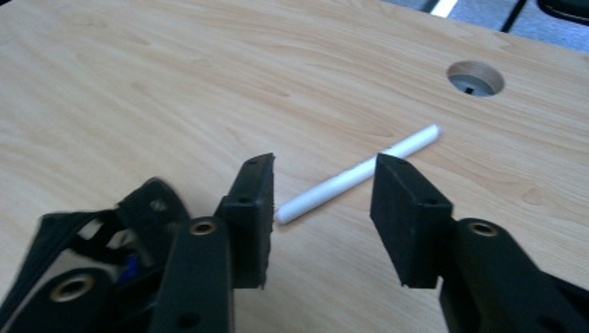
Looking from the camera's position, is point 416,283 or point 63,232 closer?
point 416,283

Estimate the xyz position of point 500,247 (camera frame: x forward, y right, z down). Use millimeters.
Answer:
(64, 44, 17)

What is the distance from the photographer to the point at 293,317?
17.4 centimetres

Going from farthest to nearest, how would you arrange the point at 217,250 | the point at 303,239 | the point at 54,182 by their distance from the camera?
the point at 54,182
the point at 303,239
the point at 217,250

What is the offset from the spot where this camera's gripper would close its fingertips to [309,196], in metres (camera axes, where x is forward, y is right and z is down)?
(0.092, 0.001, 0.014)

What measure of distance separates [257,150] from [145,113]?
0.114m

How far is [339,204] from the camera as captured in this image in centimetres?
21.3

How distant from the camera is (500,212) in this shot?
0.671ft

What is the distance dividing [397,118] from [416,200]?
19.3 centimetres

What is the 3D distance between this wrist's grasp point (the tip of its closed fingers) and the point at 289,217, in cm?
9.2

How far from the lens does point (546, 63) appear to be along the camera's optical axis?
28.6 centimetres

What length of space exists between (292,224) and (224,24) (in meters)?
0.256

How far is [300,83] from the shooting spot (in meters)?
0.283

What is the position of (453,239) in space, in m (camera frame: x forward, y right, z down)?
(0.071, 0.038, 0.017)

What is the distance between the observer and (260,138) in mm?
249

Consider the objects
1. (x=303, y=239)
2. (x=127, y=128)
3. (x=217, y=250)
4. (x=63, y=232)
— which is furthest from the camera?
(x=127, y=128)

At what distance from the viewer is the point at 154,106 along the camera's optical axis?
275mm

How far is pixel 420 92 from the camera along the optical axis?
0.271 m

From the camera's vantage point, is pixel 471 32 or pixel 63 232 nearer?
pixel 63 232

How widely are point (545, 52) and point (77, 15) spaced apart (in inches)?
20.60

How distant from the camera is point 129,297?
64 mm

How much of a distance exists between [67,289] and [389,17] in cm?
37.2

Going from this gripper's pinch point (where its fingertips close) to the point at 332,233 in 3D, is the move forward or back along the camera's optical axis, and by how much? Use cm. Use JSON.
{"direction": "forward", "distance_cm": 8.9}

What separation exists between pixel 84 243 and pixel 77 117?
0.154 metres

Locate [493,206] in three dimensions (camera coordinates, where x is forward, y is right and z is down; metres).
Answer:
(0.207, 0.138, 0.028)

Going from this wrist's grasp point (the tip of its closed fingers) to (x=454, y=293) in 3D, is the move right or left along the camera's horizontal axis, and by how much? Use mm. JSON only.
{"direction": "right", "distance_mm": 28}
